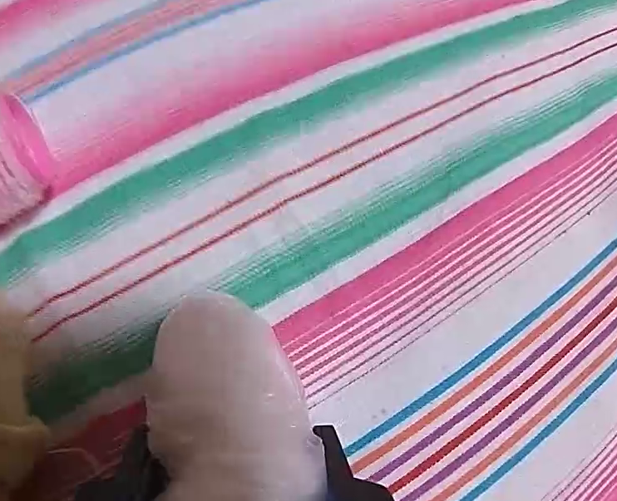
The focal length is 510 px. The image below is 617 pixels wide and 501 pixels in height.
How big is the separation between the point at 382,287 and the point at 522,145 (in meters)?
0.08

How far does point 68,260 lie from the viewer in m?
0.14

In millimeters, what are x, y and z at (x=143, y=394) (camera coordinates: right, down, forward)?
(-43, 38, 126)

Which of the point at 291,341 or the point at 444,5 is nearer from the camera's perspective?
the point at 291,341

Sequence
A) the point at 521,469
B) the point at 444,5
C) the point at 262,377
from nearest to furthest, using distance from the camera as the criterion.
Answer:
1. the point at 262,377
2. the point at 521,469
3. the point at 444,5

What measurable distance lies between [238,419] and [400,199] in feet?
0.29

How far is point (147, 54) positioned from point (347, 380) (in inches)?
5.20

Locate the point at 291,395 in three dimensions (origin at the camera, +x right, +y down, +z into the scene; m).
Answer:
(-0.003, 0.030, 0.104)

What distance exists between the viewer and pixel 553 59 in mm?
199

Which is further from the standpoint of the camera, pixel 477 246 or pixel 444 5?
pixel 444 5

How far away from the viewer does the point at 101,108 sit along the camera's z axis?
0.16 meters

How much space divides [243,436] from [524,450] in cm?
8.7

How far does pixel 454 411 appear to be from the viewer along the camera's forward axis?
0.13m

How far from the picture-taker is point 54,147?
6.00 inches

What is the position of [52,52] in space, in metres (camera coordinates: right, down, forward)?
(-0.094, -0.079, 0.168)

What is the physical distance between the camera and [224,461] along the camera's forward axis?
0.301ft

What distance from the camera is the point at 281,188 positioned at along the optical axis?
0.15m

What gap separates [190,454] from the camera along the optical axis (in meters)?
0.09

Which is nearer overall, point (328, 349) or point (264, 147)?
point (328, 349)

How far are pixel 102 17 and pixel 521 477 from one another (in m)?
0.22

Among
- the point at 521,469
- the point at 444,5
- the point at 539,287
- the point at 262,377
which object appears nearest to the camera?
the point at 262,377

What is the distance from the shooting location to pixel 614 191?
17.3 centimetres

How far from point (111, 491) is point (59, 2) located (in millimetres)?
190
